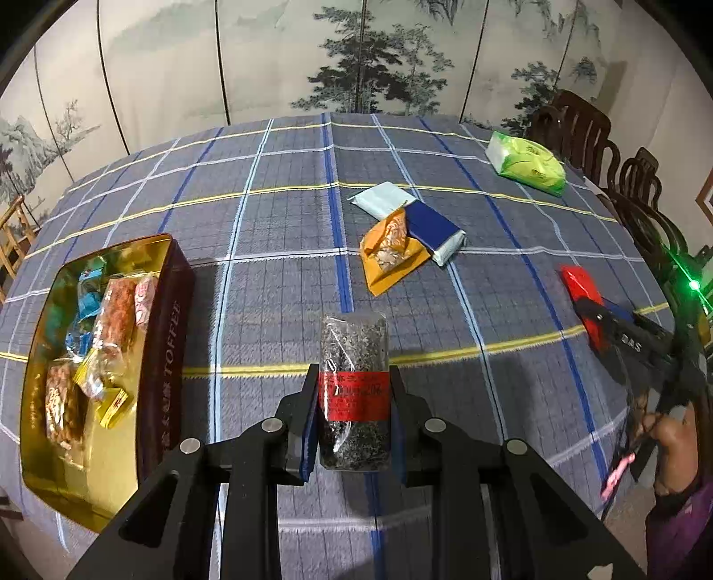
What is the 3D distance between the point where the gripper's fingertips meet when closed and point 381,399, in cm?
4.1

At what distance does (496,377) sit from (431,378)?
5.7 cm

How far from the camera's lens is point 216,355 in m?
0.187

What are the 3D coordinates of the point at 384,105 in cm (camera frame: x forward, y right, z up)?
(86.1, 11.5, 76.8)

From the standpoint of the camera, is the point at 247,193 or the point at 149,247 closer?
the point at 149,247

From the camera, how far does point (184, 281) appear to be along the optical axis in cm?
20.0

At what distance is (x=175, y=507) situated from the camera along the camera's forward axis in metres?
0.039

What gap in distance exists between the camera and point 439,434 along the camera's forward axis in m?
0.071

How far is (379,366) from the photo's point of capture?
3.75 inches

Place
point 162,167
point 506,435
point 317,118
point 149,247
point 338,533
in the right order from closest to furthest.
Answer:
point 338,533, point 506,435, point 149,247, point 162,167, point 317,118

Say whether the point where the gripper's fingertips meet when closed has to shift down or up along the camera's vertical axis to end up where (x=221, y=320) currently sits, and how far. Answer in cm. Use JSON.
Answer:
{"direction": "up", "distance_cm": 2.1}

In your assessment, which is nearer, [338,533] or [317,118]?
[338,533]

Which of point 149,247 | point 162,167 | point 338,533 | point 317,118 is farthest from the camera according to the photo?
point 317,118

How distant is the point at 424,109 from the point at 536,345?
3.597 ft

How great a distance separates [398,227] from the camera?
223 mm

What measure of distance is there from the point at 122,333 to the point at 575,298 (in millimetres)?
448

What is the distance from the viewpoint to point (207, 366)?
18.1 centimetres

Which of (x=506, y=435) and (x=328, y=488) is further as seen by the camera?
(x=506, y=435)

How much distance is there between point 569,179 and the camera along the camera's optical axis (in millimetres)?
440

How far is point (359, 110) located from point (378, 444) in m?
1.105

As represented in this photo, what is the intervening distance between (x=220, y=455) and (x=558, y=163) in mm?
570

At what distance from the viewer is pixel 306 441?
72 mm

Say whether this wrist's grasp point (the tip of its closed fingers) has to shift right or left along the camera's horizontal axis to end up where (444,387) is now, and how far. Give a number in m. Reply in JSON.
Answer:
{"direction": "right", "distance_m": 0.066}

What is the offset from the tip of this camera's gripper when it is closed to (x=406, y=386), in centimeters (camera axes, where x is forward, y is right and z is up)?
(5.4, 3.7, -2.3)

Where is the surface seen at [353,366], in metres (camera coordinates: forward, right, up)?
(0.094, 0.000, -0.022)

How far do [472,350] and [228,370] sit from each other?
0.188 m

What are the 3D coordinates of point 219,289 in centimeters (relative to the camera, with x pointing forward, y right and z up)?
(21.9, -11.8, 1.2)
